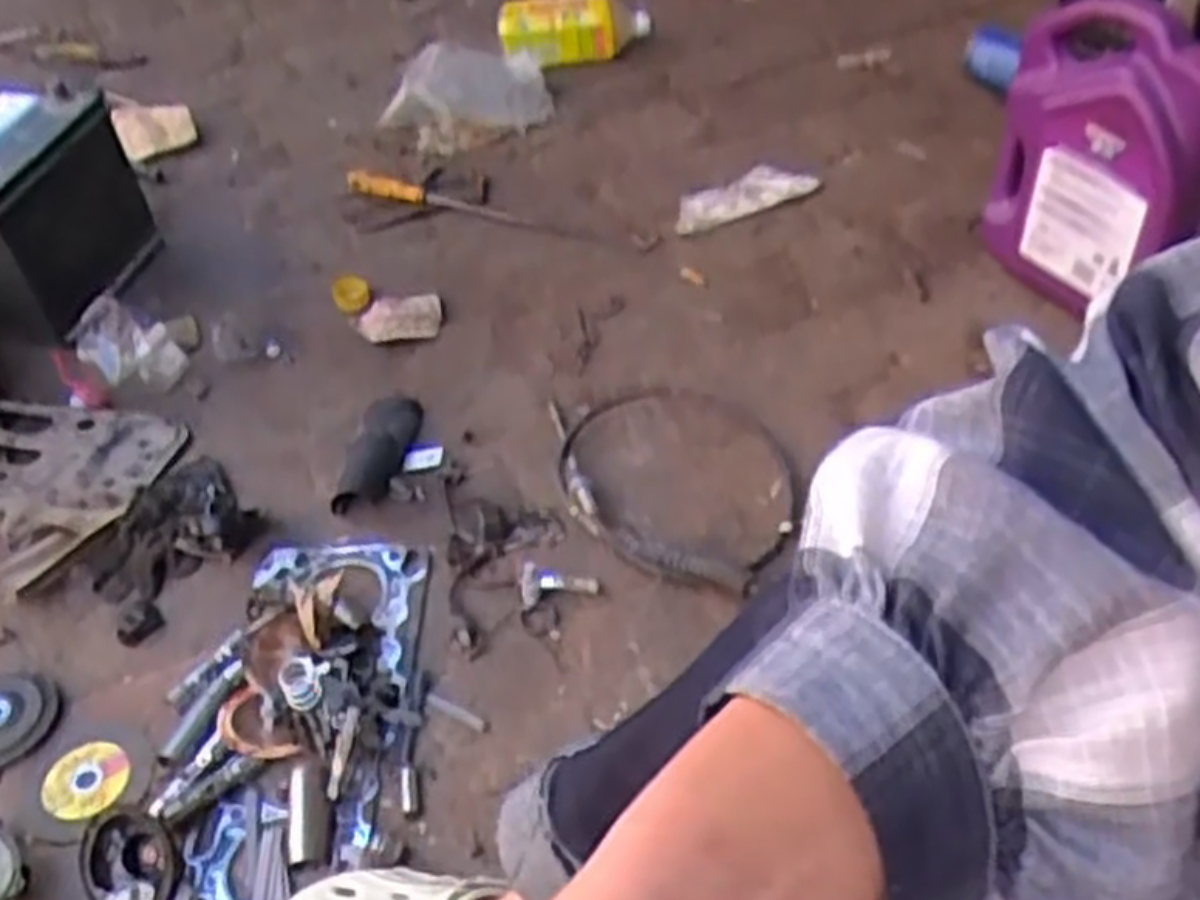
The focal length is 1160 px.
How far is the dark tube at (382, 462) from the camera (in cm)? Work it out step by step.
Edges: (396, 394), (342, 515)
Actual span ≈ 12.3 cm
Apparent span = √((396 − 342)² + (515 − 394)²) = 133 px
Depth = focal length × actual span ÷ apparent span = 1160 × 12.3 ÷ 133 = 107.3 cm
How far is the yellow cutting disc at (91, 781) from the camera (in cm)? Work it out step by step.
Edges: (42, 781), (129, 781)
Actual span ≈ 6.7 cm
Apparent span = 129 − 42 = 87 px
Depth = focal length × actual span ÷ apparent span = 1160 × 6.7 ÷ 87 = 89.3 cm
